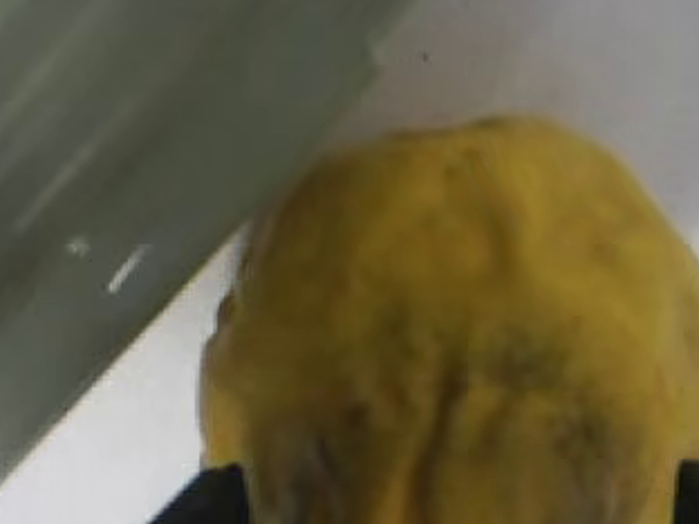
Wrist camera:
measured depth of pixel (523, 348) - 4.6 inches
estimated depth of pixel (151, 19) - 6.1 inches
pixel (572, 254) depth from viewpoint - 4.9 inches
